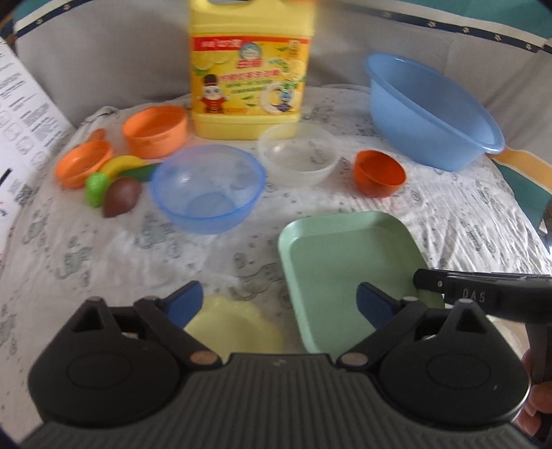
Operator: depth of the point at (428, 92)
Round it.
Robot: 41 cm
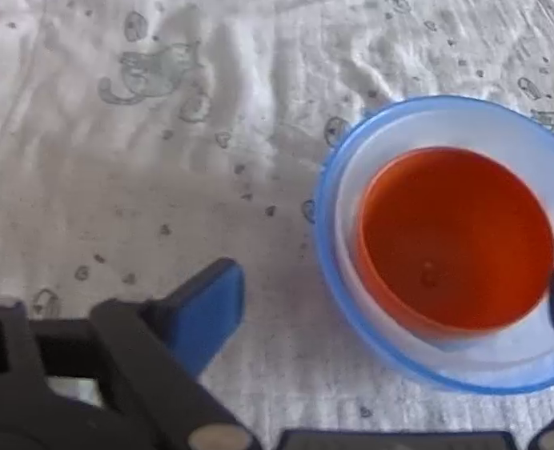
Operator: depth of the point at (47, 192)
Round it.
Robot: 21 cm
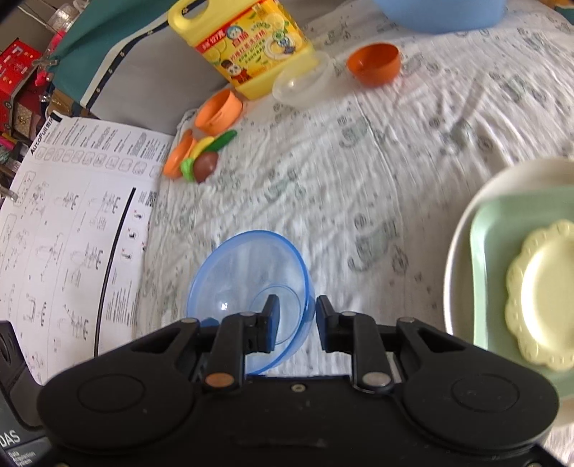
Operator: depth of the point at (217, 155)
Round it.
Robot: 40 cm
